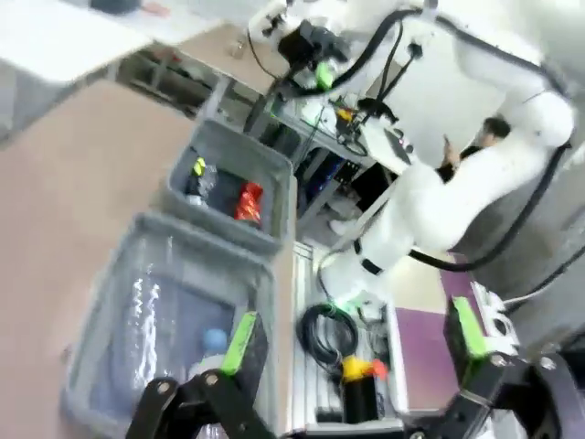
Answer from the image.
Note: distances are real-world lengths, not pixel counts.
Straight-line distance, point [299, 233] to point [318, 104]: 87.0 cm.
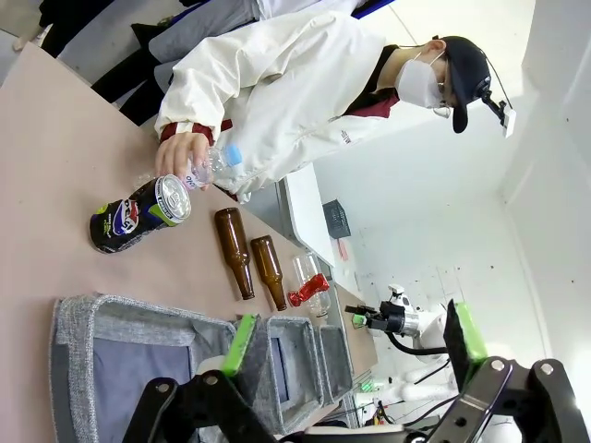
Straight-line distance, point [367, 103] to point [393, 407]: 204.5 cm.
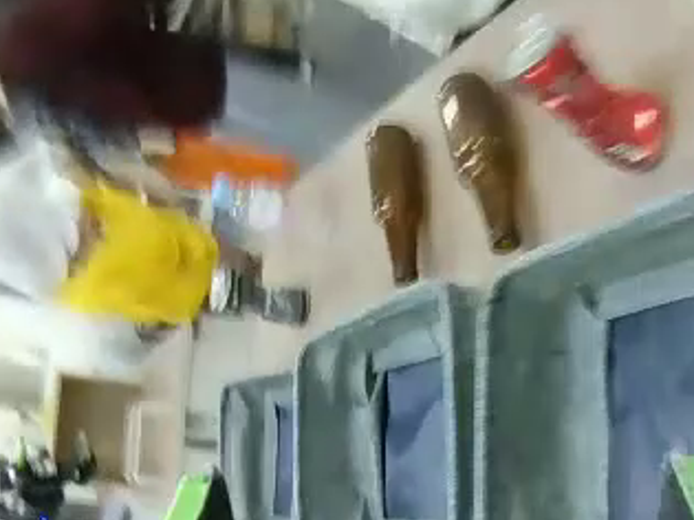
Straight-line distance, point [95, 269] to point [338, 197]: 172.5 cm.
